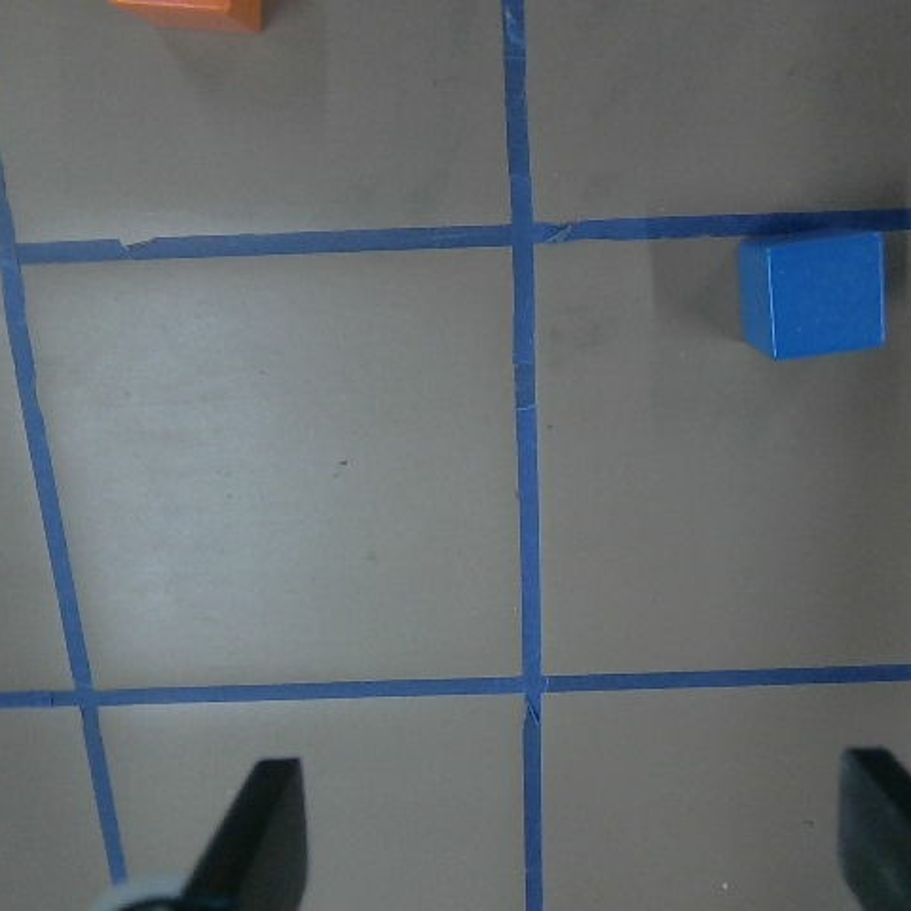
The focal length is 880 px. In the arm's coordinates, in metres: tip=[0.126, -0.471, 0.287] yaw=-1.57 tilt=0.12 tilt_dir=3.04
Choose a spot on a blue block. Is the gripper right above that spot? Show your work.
Blue block: pixel (811, 285)
Where the gripper would land: (533, 447)
Error right in the image ≈ 0.118 m
Error up in the image ≈ 0.080 m
Image right, in the arm's axes = (cos(yaw), sin(yaw)) = (cos(-1.57), sin(-1.57)) = (0.001, -1.000)
Image up, in the arm's axes = (-sin(yaw), cos(yaw)) = (1.000, 0.001)
Move = error right × image right + error up × image up = 0.118 × (0.001, -1.000) + 0.080 × (1.000, 0.001) = (0.080, -0.118) m
Goal = tip + move = (0.126, -0.471) + (0.080, -0.118) = (0.206, -0.589) m
Length of the move = √(0.080² + (-0.118)²) = 0.143 m
Lined up (within 0.02 m)? 0.143 ≥ 0.02, so no
